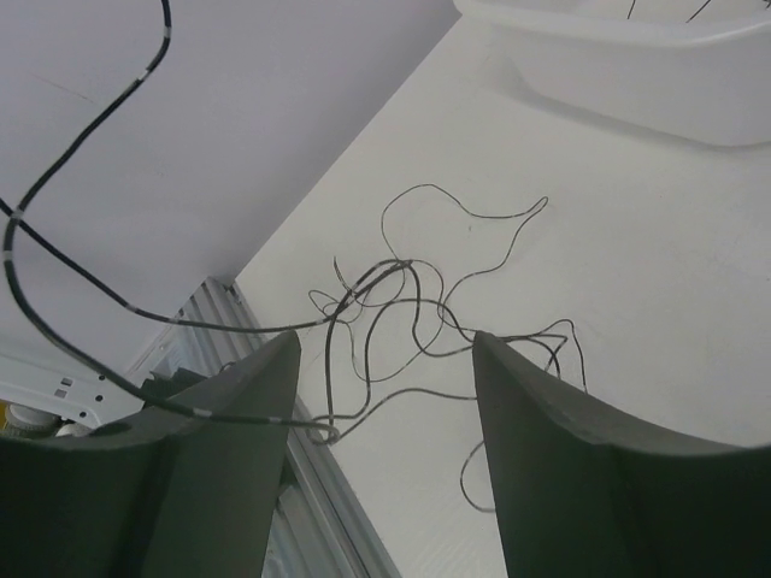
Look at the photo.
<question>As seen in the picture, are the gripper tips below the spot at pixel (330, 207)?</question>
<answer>Yes.</answer>
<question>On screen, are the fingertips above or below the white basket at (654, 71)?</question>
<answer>In the camera image, the fingertips are below the white basket at (654, 71).</answer>
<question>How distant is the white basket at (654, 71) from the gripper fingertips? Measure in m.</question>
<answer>I estimate 0.329 m.</answer>
